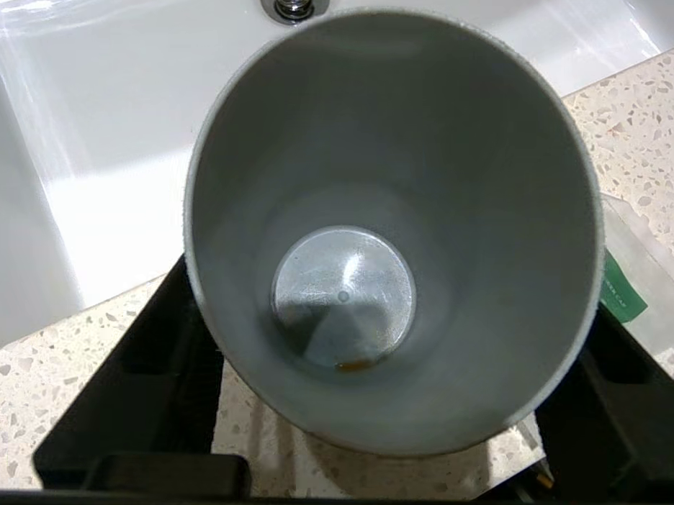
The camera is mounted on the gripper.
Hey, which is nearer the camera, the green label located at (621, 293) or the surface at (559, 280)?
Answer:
The surface at (559, 280)
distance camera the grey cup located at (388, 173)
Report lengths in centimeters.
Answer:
14.2 centimeters
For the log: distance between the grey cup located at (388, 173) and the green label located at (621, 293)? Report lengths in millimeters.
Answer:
120 millimeters
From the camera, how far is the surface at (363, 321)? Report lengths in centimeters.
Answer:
16.8 centimeters
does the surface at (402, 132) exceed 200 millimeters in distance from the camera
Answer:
No
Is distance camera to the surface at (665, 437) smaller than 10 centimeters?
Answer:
Yes
